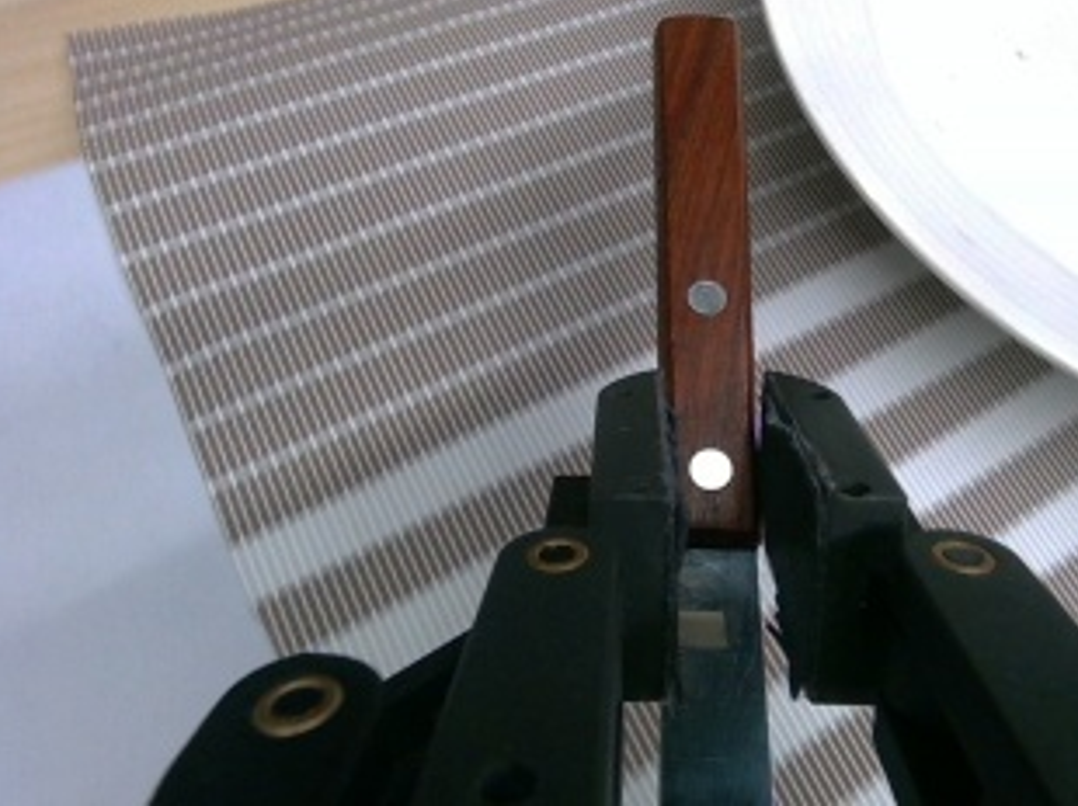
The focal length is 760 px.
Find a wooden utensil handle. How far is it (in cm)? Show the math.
Pixel: (704, 324)
Edge pixels: (657, 282), (748, 280)
Size in pixels = √((748 - 657)² + (282 - 280)²) = 91 px
Real size ≈ 1.2 cm
Depth = focal length · real size / size in pixels = 760 · 1.2 / 91 = 10.0 cm
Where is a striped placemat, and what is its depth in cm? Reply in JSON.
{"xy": [366, 144], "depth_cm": 16.8}
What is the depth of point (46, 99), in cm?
18.5
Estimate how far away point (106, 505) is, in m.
0.134
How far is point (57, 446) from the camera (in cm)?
13.7
